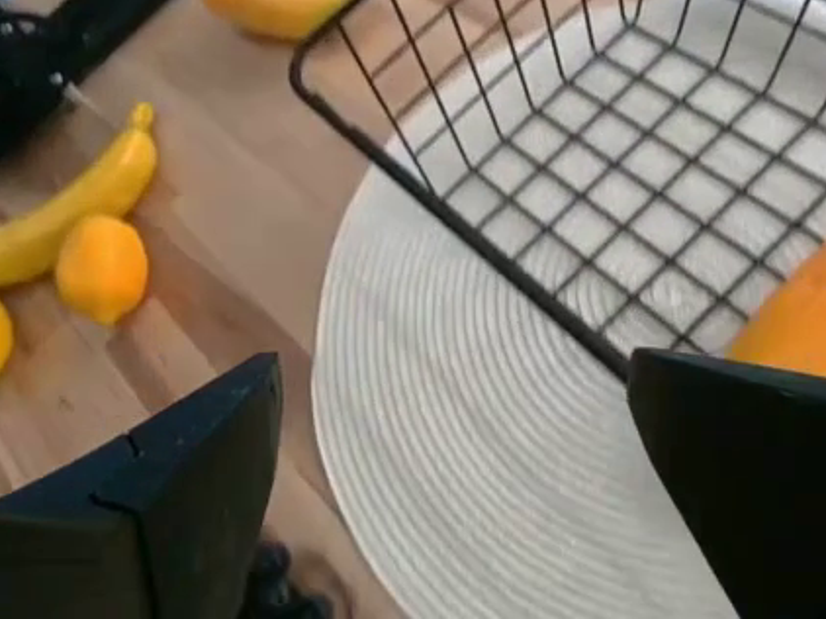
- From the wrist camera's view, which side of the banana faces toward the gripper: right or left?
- right
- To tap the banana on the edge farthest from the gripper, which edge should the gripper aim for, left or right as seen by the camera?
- left
